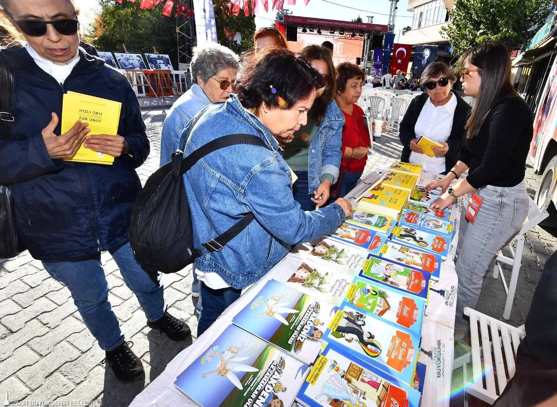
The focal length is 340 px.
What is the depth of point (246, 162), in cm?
75.1
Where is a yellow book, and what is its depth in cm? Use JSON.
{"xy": [96, 120], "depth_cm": 98.3}
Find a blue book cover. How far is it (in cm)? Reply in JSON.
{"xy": [287, 320], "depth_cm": 77.1}
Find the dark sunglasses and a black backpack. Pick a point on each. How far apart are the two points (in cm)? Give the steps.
Dark sunglasses: at (41, 26), depth ≈ 89.6 cm
Black backpack: at (174, 211), depth ≈ 89.5 cm
Difference across the image ≈ 59.6 cm
Depth difference = 89.6 - 89.5 = 0.1 cm
Total distance = √(difference across the image² + depth difference²) = √(59.6² + 0.1²) = 59.6 cm
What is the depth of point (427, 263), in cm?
98.6
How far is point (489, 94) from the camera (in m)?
1.22
